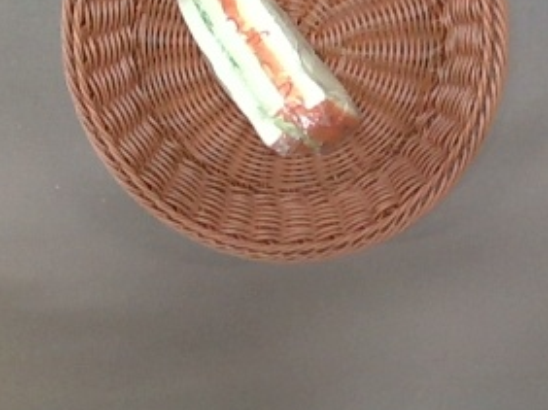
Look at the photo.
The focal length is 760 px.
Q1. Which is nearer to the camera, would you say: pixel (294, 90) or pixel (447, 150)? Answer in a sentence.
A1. Of pixel (447, 150) and pixel (294, 90), the one nearer the lens is pixel (294, 90).

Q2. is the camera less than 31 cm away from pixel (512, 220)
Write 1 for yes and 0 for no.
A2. 0

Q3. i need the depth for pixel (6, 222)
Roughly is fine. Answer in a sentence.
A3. In camera coordinates, pixel (6, 222) has a depth of 61 cm.

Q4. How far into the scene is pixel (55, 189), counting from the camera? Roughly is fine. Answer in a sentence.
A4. Relative to the camera, pixel (55, 189) sits at a depth of 60 cm.

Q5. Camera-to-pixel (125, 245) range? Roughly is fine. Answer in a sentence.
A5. As far as I can tell, pixel (125, 245) is 61 cm from the camera.

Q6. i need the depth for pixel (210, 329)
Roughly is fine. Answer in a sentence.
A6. From the lens, pixel (210, 329) is about 63 cm away.

